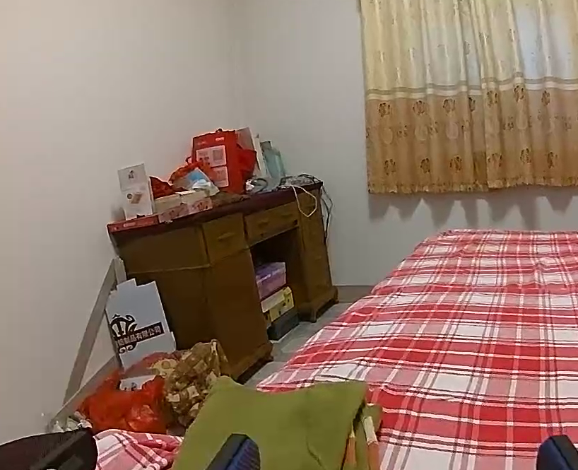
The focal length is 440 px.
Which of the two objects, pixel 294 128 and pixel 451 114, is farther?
pixel 294 128

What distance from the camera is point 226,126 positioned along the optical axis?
2571 mm

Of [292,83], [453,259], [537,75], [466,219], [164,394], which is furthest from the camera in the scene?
[292,83]

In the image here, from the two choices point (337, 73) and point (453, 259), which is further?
point (337, 73)

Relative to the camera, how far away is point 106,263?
180.4 centimetres

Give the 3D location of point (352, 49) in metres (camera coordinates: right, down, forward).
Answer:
(0.300, -1.049, 2.278)

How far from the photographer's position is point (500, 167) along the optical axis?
1.94 meters

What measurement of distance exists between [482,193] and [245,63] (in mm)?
1641

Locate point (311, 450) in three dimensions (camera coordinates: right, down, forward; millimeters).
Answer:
(13, 173, 323)

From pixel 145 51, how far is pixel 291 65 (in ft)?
2.89

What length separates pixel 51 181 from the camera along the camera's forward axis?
5.146 ft

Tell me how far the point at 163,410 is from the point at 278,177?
1456mm

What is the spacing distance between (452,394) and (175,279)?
143.7 centimetres

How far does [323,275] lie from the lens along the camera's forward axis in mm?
2431

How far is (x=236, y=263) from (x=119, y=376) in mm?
685

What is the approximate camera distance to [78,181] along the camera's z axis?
5.555 feet

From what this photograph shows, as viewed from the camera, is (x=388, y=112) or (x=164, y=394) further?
(x=388, y=112)

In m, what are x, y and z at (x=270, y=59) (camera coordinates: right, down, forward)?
(-0.162, -1.085, 2.540)

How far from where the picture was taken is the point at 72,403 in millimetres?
1524

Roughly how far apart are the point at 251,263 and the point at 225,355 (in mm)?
407

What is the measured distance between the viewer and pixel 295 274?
2.29 meters

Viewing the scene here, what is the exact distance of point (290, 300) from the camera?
7.299ft

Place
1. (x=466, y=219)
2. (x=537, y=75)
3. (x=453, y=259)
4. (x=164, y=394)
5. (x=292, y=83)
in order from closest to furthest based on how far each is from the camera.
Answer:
(x=453, y=259)
(x=164, y=394)
(x=537, y=75)
(x=466, y=219)
(x=292, y=83)
